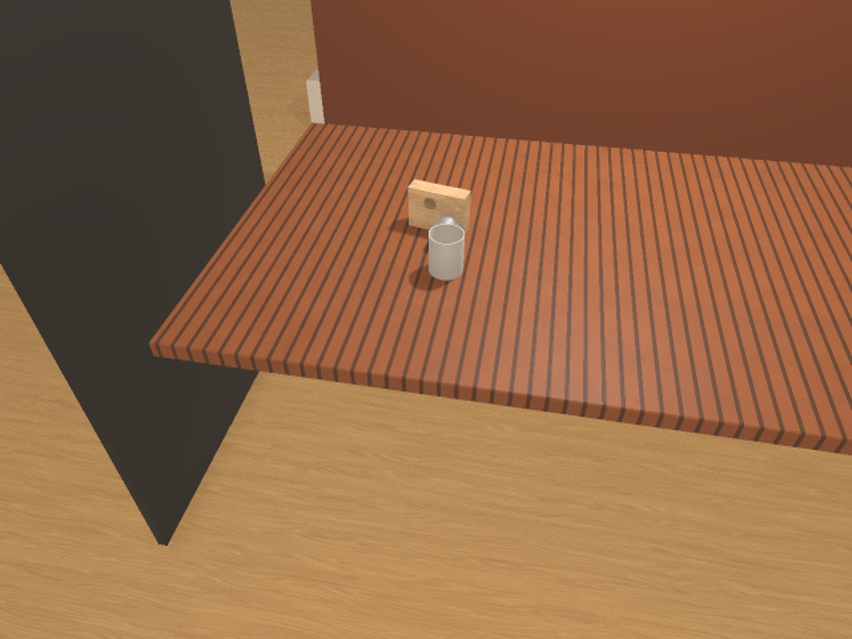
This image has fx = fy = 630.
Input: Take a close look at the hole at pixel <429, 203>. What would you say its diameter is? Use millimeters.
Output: 23 millimeters
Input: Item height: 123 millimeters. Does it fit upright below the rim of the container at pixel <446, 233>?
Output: no
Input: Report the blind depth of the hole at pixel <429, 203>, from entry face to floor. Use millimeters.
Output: 17 millimeters
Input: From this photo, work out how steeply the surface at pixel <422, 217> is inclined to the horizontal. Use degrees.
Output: 90°
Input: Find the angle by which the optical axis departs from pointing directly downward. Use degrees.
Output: 48°
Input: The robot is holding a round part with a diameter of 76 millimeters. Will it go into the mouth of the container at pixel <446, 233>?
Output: no
